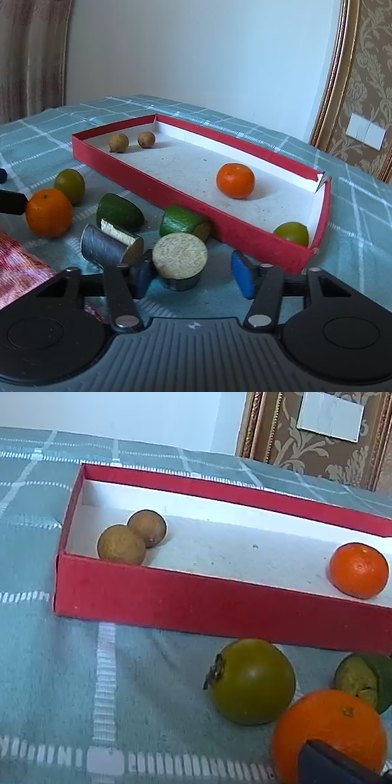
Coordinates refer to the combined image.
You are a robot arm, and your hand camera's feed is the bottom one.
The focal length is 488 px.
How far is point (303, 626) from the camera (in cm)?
25.0
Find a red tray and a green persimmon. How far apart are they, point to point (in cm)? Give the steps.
Red tray: at (218, 608), depth ≈ 24.2 cm
Green persimmon: at (252, 681), depth ≈ 18.5 cm
Difference in the image plane ≈ 3.1 cm
Depth difference = 24.2 - 18.5 = 5.7 cm
Total distance = sqrt(difference in the image plane^2 + depth difference^2) = sqrt(3.1^2 + 5.7^2) = 6.5 cm
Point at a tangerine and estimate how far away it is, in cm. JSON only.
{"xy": [360, 570], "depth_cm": 31.5}
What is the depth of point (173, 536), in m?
0.360
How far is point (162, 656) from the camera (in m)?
0.233
